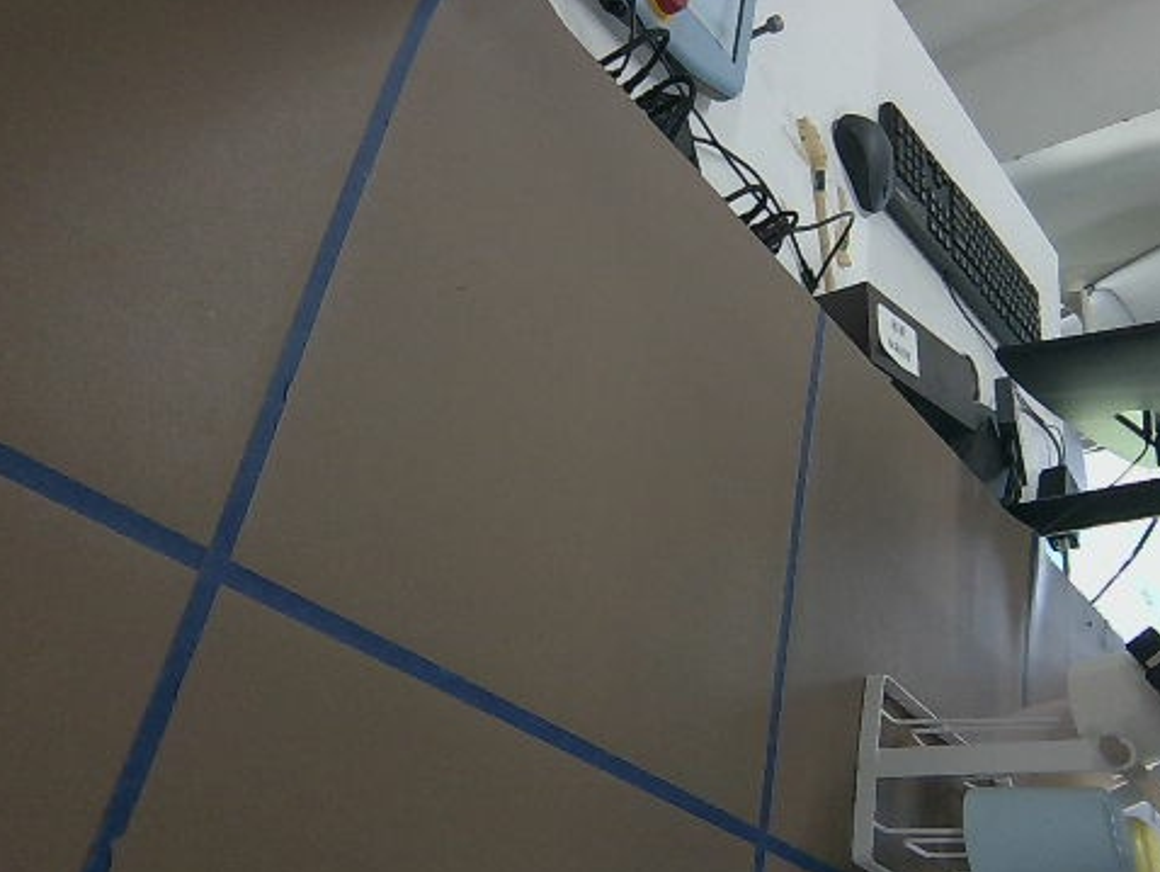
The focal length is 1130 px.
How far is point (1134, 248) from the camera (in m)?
2.528
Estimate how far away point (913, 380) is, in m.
1.073
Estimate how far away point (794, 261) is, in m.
1.079
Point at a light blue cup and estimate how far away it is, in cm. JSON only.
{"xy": [1047, 846], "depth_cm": 68.2}
